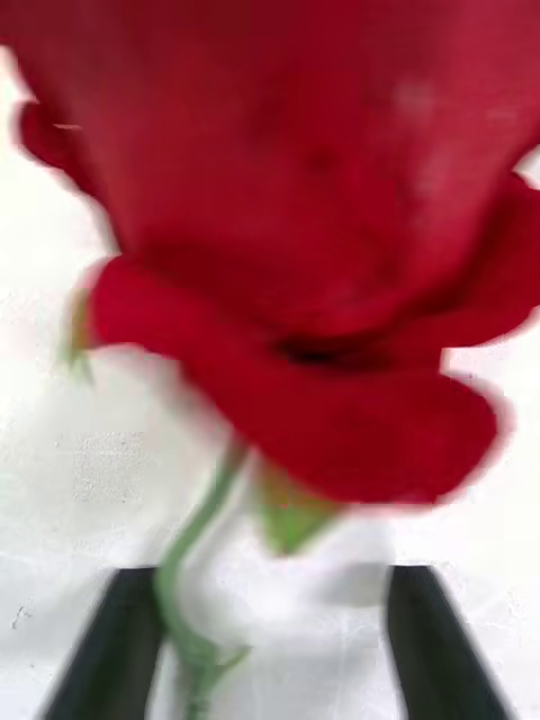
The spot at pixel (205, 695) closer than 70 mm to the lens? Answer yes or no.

No.

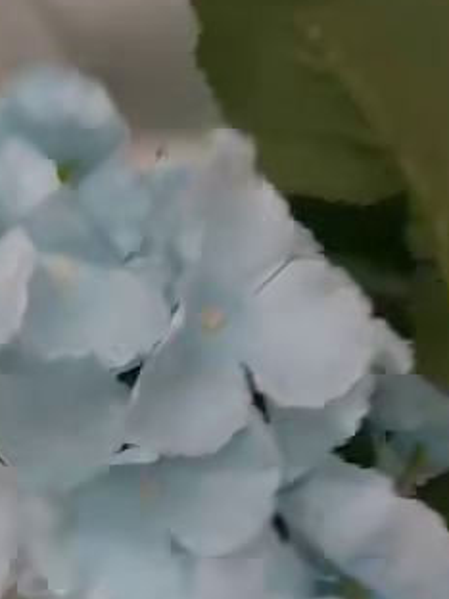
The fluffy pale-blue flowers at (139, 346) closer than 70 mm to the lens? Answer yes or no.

No.

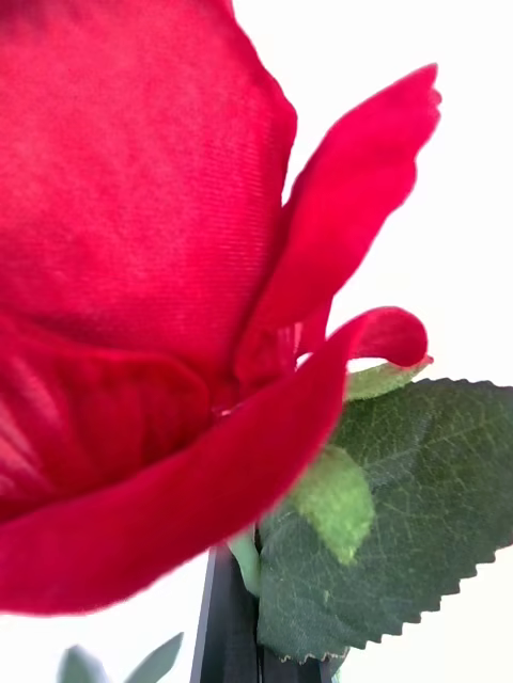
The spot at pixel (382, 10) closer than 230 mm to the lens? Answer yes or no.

No.

